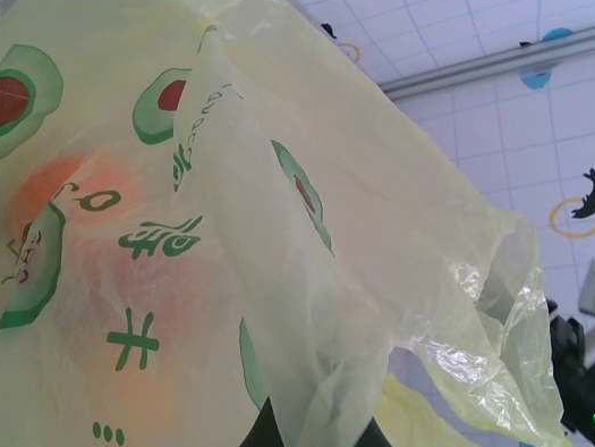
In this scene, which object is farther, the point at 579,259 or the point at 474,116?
the point at 474,116

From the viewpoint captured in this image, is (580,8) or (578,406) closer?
(578,406)

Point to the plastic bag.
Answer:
[321,278]

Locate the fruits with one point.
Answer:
[94, 267]

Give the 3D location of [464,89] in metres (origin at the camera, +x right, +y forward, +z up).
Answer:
(0.314, 0.820, 0.253)

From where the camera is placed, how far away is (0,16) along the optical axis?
232 millimetres

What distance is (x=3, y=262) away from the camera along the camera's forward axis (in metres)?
0.217

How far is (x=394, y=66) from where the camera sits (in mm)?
805

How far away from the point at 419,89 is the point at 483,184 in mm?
217

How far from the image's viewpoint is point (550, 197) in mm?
739

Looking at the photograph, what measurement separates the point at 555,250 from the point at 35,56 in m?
0.771

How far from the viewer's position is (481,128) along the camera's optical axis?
800 millimetres

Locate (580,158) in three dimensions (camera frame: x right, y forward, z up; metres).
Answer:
(0.473, 0.722, 0.109)

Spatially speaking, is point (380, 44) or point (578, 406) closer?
point (578, 406)

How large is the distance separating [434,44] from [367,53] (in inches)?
4.44

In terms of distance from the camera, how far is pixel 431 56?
0.773 m

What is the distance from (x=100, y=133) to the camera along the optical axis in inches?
8.83

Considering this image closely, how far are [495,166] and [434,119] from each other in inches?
5.73

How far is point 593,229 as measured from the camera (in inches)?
27.80
